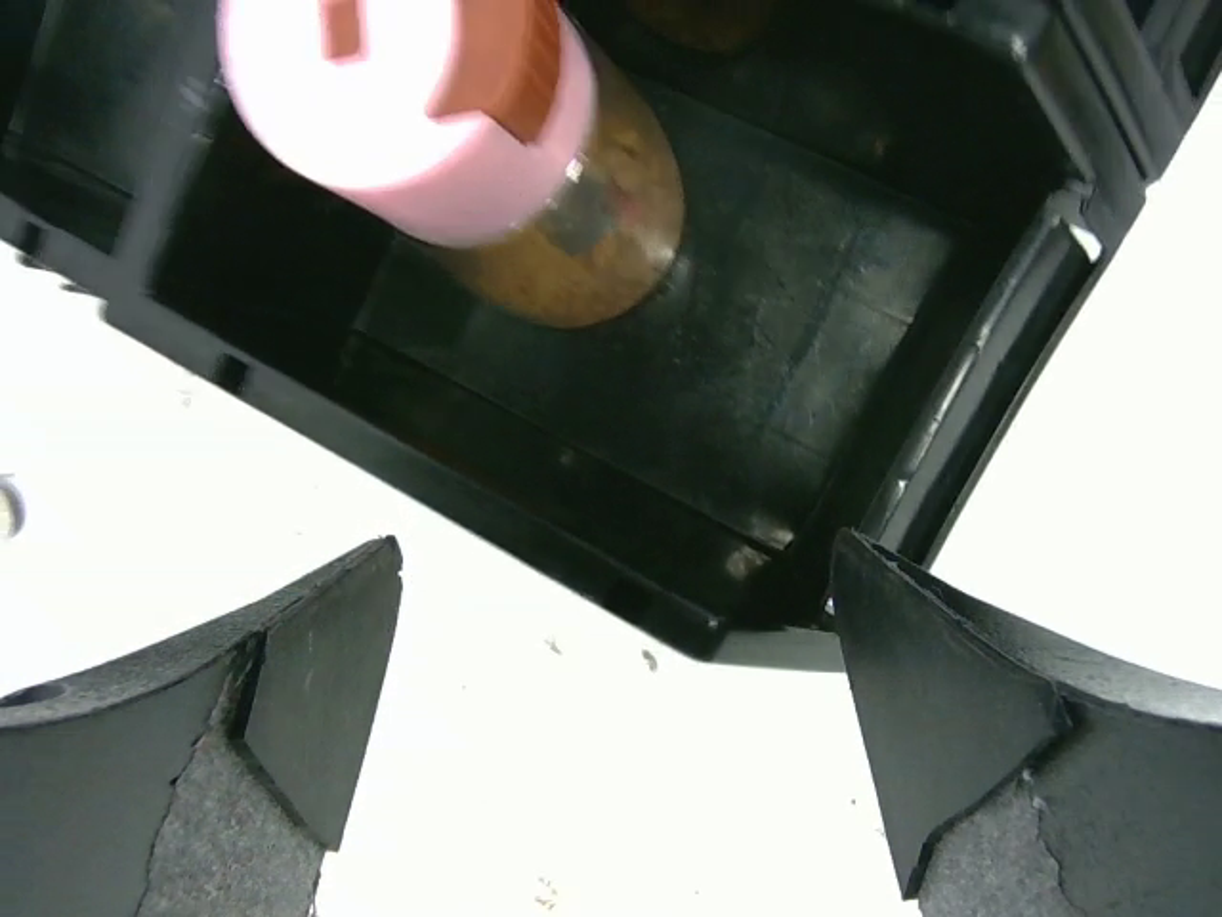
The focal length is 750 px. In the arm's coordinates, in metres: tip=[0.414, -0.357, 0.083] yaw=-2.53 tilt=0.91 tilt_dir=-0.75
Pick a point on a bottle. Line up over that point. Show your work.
Bottle: pixel (472, 123)
Going straight down, the gripper lands at: (613, 554)
Gap right in the image ≈ -0.005 m
Gap up in the image ≈ 0.064 m
Image right, in the arm's axes = (cos(yaw), sin(yaw)) = (cos(-2.53), sin(-2.53)) = (-0.819, -0.574)
Image up, in the arm's axes = (-sin(yaw), cos(yaw)) = (0.574, -0.819)
Move = gap right × image right + gap up × image up = -0.005 × (-0.819, -0.574) + 0.064 × (0.574, -0.819) = (0.041, -0.050) m
Goal = tip + move = (0.414, -0.357) + (0.041, -0.050) = (0.455, -0.407) m
Distance to move = √(0.041² + (-0.050)²) = 0.065 m
Lined up before the move (within 0.02 m)? 0.065 ≥ 0.02, so no
